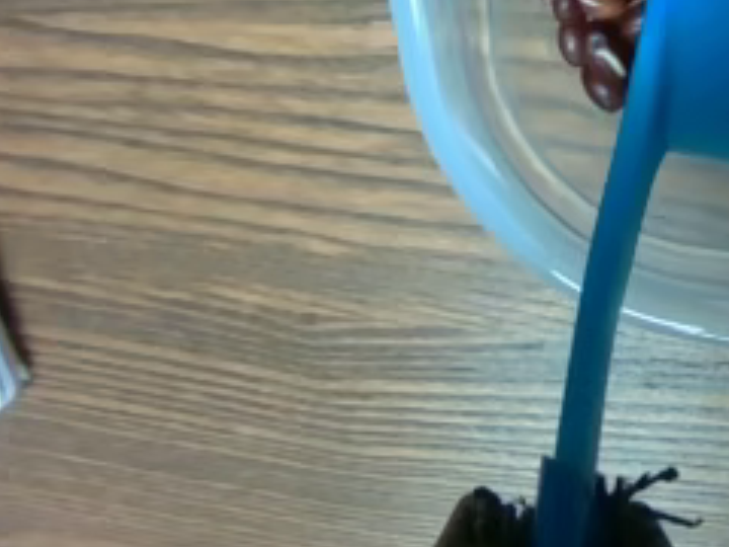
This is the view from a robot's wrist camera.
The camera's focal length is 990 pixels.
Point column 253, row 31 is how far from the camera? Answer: 21.6cm
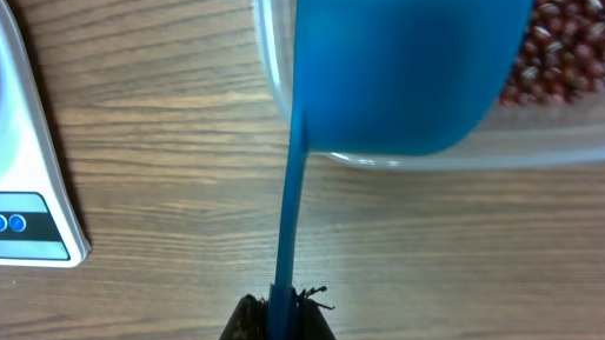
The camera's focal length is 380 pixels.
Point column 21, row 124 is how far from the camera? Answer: 21.2cm
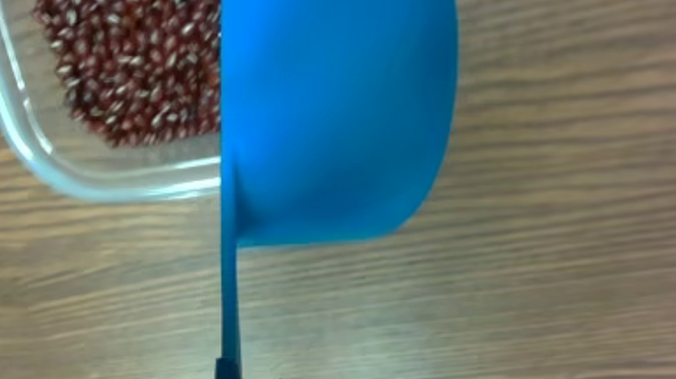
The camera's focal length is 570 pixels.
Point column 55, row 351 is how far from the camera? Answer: 31.0cm
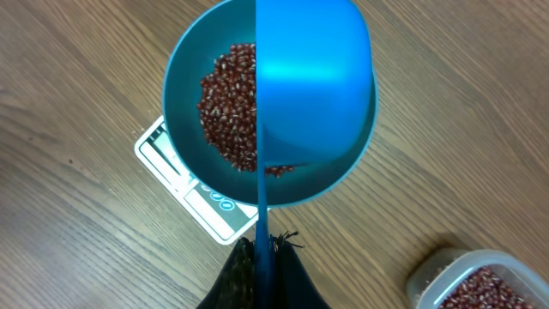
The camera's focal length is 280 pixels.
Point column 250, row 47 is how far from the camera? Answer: 26.2cm
